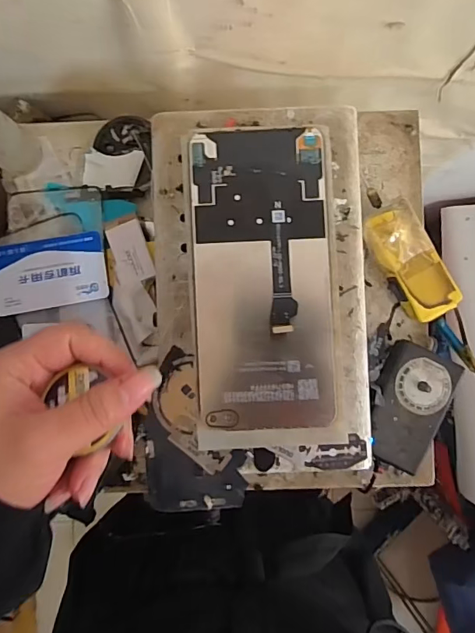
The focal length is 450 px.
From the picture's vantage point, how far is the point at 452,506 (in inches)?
40.19

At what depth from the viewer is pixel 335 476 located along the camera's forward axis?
0.372 m

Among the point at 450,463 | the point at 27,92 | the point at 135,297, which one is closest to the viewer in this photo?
the point at 135,297

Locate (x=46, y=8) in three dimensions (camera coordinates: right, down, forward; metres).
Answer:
(-0.141, -0.227, 0.331)

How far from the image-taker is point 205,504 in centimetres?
29.1

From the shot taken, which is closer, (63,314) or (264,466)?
(264,466)

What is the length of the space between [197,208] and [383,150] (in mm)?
206

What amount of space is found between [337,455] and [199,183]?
18.8cm

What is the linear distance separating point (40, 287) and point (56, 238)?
40 mm

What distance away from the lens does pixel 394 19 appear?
1.130 ft

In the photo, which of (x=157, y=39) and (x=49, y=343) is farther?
(x=157, y=39)

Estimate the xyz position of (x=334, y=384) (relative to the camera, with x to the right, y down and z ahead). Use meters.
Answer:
(0.051, 0.036, 0.239)

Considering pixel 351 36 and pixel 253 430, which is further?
pixel 351 36

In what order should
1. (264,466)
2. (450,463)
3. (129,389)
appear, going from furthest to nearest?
(450,463) → (264,466) → (129,389)

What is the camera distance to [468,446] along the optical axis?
34.78 inches

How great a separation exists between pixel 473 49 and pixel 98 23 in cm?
31.0

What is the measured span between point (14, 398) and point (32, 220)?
178mm

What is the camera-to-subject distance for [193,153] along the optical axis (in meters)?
0.239

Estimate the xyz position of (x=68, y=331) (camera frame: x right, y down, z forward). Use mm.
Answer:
(-89, 8, 240)

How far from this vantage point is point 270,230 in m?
0.238

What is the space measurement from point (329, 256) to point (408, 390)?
5.98 inches

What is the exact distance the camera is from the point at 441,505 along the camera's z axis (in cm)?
104.7

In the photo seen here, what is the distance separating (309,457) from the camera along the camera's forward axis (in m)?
0.293
